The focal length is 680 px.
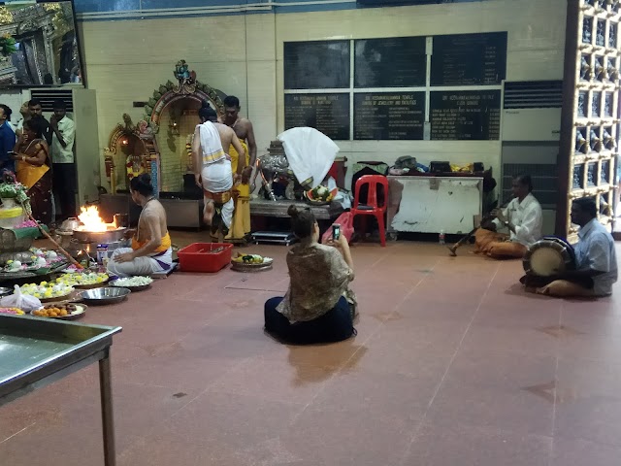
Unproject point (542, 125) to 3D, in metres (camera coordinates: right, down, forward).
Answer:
(3.24, -1.49, 9.50)

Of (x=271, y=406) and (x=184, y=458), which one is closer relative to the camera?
(x=184, y=458)

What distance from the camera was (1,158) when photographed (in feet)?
35.0

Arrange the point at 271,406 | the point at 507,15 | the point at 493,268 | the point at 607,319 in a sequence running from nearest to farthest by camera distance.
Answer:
the point at 271,406 → the point at 607,319 → the point at 493,268 → the point at 507,15

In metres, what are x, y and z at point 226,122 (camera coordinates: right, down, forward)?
(-1.24, -1.63, 10.09)

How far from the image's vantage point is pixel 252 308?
6.49 m

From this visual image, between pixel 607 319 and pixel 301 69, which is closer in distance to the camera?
pixel 607 319

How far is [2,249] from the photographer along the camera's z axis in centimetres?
744

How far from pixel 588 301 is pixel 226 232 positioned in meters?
4.92

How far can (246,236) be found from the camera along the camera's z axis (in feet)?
31.8

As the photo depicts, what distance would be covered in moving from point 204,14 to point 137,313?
6.36m

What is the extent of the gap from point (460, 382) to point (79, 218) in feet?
18.0

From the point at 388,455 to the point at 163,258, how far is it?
4.69 m

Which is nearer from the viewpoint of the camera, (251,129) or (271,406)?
(271,406)

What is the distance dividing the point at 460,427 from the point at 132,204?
27.6 ft

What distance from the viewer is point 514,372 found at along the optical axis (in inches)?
188

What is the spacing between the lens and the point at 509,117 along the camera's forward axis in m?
9.60

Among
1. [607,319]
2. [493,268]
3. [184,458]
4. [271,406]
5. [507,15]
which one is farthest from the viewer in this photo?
[507,15]

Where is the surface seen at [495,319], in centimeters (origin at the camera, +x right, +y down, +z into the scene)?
(164, 77, 604)

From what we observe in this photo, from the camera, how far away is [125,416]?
4082mm

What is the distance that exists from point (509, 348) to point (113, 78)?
28.8ft

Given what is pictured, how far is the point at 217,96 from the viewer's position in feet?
34.8

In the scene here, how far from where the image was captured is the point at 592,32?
8586mm
